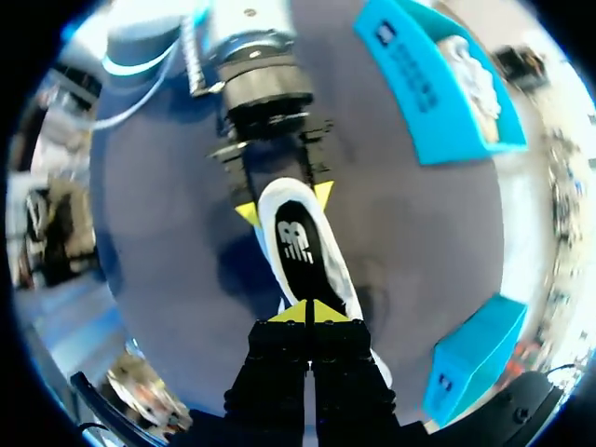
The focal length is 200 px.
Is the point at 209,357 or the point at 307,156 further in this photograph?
the point at 209,357

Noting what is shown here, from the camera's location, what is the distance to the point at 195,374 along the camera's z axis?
0.26m

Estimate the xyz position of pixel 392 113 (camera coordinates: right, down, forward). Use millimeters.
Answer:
(145, -207, 284)

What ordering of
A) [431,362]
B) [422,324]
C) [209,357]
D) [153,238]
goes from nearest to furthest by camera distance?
[153,238] → [209,357] → [422,324] → [431,362]

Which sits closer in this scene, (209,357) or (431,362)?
(209,357)

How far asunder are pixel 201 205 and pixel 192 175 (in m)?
0.05

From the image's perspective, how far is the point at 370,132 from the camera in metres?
0.28

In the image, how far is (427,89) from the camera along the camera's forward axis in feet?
0.67

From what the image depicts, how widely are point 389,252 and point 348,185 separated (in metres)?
0.13

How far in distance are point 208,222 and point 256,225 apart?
93 mm

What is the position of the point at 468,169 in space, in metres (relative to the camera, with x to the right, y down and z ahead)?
(0.359, -0.137, 0.324)

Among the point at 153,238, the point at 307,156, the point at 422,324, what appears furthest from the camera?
the point at 422,324

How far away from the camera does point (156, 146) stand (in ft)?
0.73

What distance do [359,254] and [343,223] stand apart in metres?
0.05

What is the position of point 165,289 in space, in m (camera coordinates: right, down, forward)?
(-0.236, 0.097, 0.242)

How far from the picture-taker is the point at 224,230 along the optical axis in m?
0.25

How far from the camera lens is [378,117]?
0.918ft

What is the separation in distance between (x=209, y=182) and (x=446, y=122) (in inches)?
13.99

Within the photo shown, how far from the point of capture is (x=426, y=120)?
0.784ft

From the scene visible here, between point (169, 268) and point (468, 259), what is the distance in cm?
58.8

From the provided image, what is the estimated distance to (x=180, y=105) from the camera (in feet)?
0.73

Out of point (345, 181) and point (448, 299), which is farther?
point (448, 299)

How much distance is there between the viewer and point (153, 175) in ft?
0.74
